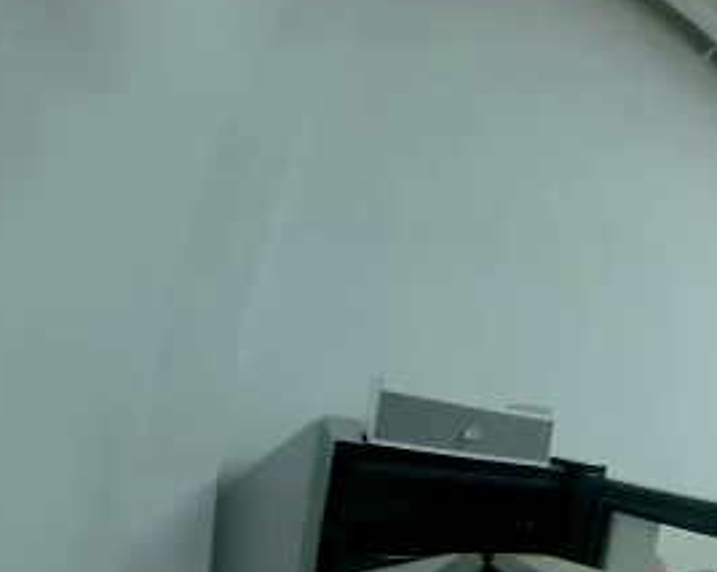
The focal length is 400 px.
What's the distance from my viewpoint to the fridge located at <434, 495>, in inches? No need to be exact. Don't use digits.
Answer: nineteen inches
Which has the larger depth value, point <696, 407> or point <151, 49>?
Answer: point <696, 407>
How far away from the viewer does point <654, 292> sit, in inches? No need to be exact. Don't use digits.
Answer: thirty-eight inches
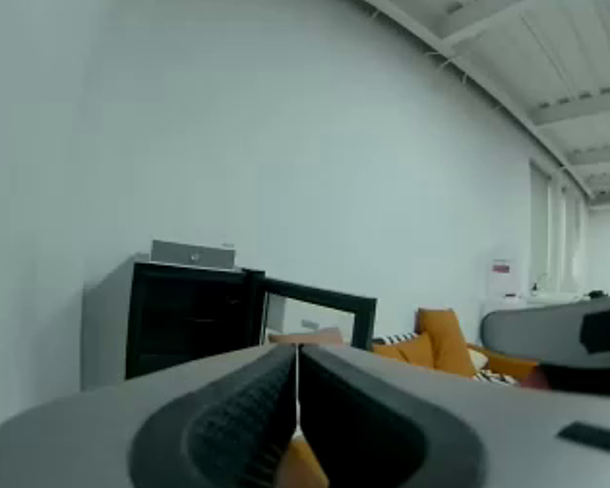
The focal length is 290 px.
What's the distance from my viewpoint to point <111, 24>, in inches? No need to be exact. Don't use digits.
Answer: thirty-four inches
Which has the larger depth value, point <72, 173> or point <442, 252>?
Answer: point <442, 252>
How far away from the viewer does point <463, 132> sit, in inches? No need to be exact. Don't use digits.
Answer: eighty-six inches
